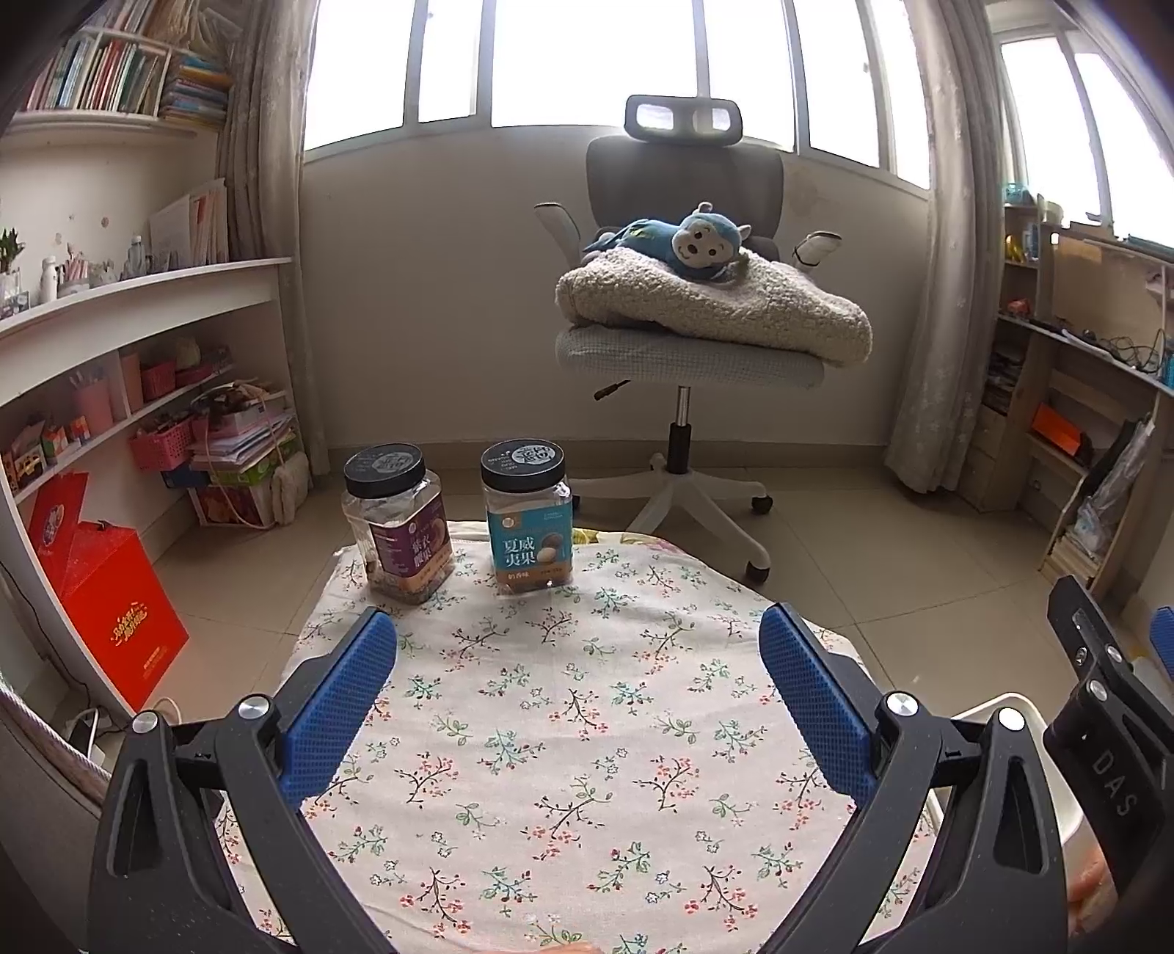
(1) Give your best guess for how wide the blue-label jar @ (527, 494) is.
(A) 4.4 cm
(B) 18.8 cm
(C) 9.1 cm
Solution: C
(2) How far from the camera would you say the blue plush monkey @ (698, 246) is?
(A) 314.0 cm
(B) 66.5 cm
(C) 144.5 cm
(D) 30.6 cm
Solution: B
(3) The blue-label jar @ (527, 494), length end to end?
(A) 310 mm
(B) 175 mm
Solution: B
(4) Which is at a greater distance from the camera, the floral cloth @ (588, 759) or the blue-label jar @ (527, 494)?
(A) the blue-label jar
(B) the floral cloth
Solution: A
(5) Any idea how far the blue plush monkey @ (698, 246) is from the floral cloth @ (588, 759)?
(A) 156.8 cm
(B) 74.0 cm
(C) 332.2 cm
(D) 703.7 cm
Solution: B
